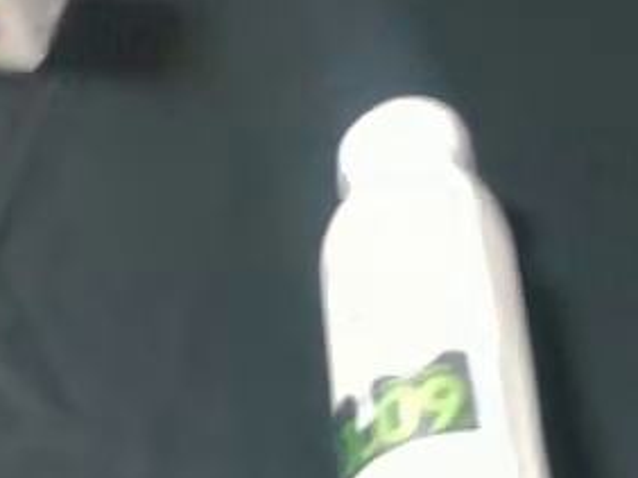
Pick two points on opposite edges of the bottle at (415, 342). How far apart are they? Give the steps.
Real size ≈ 5.7 cm
Opposite edges: (328, 354), (526, 329)
Size in pixels = sqrt((526 - 328)^2 + (354 - 329)^2) = 200 px
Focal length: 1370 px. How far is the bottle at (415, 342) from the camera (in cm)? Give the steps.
Depth = focal length * real size / size in pixels = 1370 * 5.7 / 200 = 39.0 cm
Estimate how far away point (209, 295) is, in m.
0.44
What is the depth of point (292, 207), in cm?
46.4
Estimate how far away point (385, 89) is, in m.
0.50
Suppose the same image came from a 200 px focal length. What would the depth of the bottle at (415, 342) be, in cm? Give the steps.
Depth = focal length * real size / size in pixels = 200 * 5.7 / 200 = 5.7 cm
